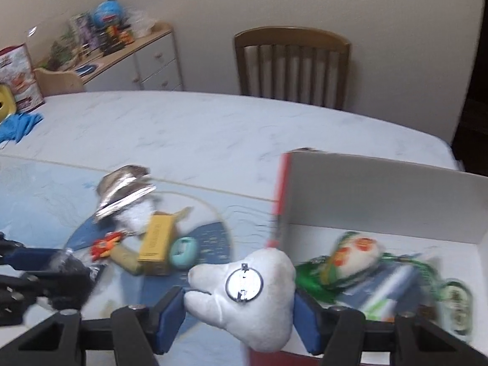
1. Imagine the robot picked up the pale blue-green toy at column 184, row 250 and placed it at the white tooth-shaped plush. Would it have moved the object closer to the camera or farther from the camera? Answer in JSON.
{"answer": "closer"}
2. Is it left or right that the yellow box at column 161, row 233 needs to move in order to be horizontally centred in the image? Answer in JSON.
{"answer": "right"}
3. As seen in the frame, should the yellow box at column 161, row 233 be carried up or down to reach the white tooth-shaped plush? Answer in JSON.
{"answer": "down"}
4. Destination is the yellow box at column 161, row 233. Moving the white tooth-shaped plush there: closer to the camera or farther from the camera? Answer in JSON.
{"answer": "farther"}
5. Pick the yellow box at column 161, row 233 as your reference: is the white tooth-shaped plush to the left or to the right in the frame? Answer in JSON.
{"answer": "right"}
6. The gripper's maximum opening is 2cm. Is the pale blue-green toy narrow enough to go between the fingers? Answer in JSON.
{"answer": false}
